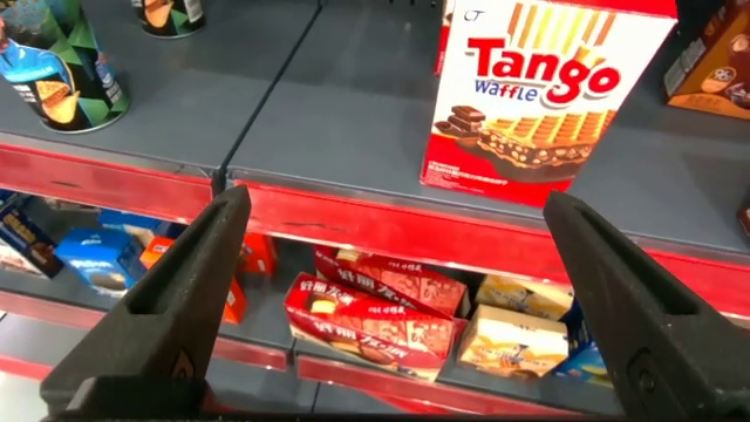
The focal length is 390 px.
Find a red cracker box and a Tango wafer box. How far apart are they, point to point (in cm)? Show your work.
Red cracker box: pixel (342, 318), depth: about 56.1 cm
Tango wafer box: pixel (547, 59), depth: about 19.8 cm
Difference in the image plane: about 27.1 cm
Depth difference = 56.1 - 19.8 = 36.3 cm
Distance = sqrt(difference in the image plane^2 + depth difference^2) = sqrt(27.1^2 + 36.3^2) = 45.3 cm
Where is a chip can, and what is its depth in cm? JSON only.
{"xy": [172, 19], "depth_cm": 39.6}
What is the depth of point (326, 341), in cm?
62.2
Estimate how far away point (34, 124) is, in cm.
31.7
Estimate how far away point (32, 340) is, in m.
1.01
